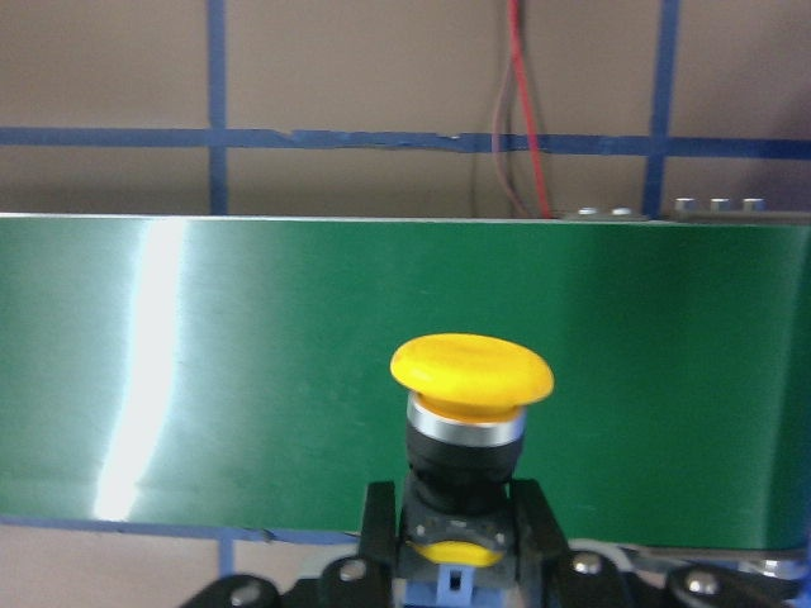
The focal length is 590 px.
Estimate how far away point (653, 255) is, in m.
0.249
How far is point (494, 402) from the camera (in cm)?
13.9
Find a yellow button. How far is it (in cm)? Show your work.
Pixel: (474, 376)
Edges: (393, 376), (551, 376)
Size in pixels = 551 − 393 = 158 px
Real size ≈ 4.0 cm
Depth = focal length × real size / size in pixels = 590 × 4.0 / 158 = 14.9 cm
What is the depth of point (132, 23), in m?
0.311
